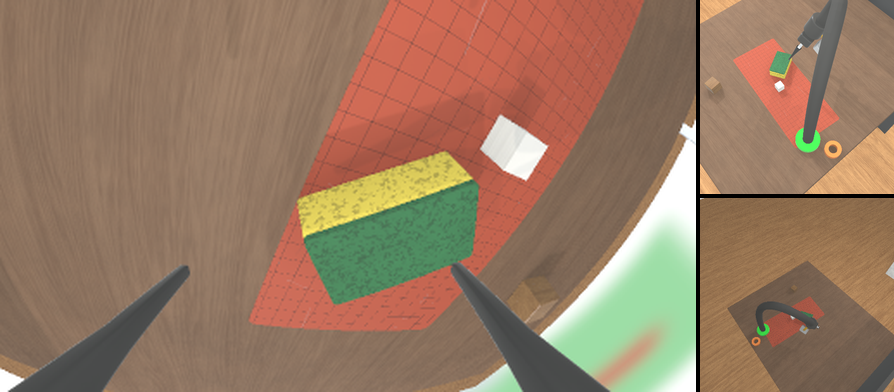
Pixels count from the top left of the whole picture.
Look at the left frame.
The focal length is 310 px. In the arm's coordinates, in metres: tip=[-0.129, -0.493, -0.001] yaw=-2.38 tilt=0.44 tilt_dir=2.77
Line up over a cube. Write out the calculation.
Cube: pixel (513, 147)
Where the gripper would land: (295, 169)
Gap right in the image ≈ 0.128 m
Gap up in the image ≈ 0.012 m
Image right, in the arm's axes = (cos(yaw), sin(yaw)) = (cos(-2.38), sin(-2.38)) = (-0.724, -0.690)
Image up, in the arm's axes = (-sin(yaw), cos(yaw)) = (0.690, -0.724)
Move = gap right × image right + gap up × image up = 0.128 × (-0.724, -0.690) + 0.012 × (0.690, -0.724) = (-0.084, -0.097) m
Goal = tip + move = (-0.129, -0.493) + (-0.084, -0.097) = (-0.213, -0.590) m
Length of the move = √((-0.084)² + (-0.097)²) = 0.128 m
Lined up before the move (within 0.02 m)? 0.128 ≥ 0.02, so no
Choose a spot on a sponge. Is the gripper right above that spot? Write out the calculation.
Sponge: pixel (391, 227)
Where the gripper would land: (295, 169)
Gap right in the image ≈ 0.044 m
Gap up in the image ≈ -0.018 m
Image right, in the arm's axes = (cos(yaw), sin(yaw)) = (cos(-2.38), sin(-2.38)) = (-0.724, -0.690)
Image up, in the arm's axes = (-sin(yaw), cos(yaw)) = (0.690, -0.724)
Move = gap right × image right + gap up × image up = 0.044 × (-0.724, -0.690) + (-0.018) × (0.690, -0.724) = (-0.044, -0.017) m
Goal = tip + move = (-0.129, -0.493) + (-0.044, -0.017) = (-0.173, -0.510) m
Length of the move = √((-0.044)² + (-0.017)²) = 0.047 m
Lined up (within 0.02 m)? 0.047 ≥ 0.02, so no
